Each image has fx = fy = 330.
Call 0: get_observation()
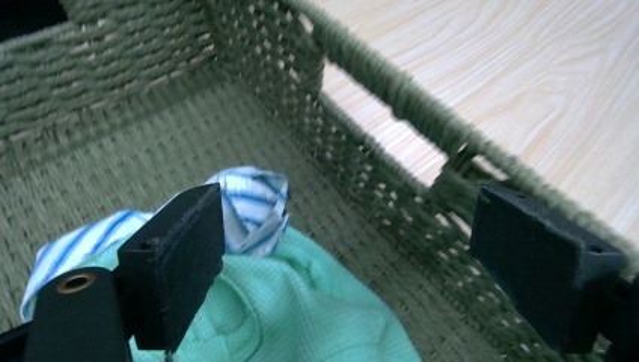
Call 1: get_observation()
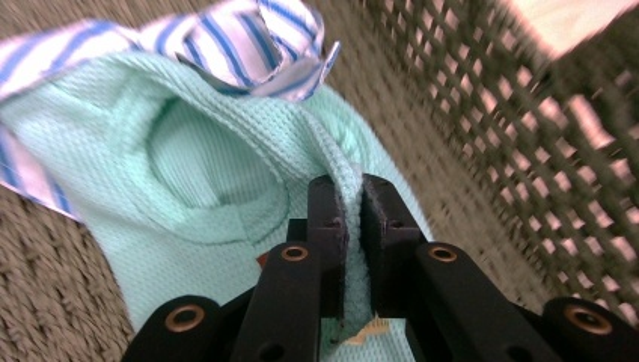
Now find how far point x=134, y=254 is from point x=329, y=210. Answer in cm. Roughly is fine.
8
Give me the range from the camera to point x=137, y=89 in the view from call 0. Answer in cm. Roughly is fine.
27
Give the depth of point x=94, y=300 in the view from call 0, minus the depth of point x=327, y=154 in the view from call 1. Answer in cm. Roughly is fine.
-4
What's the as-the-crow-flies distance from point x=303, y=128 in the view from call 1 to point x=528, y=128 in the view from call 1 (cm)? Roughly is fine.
9
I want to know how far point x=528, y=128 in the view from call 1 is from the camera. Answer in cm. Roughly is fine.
12
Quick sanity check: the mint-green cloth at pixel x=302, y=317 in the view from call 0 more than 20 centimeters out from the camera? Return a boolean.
false
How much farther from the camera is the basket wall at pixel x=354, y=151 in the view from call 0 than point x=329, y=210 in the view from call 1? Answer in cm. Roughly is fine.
11
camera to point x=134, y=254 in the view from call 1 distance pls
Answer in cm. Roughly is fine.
12
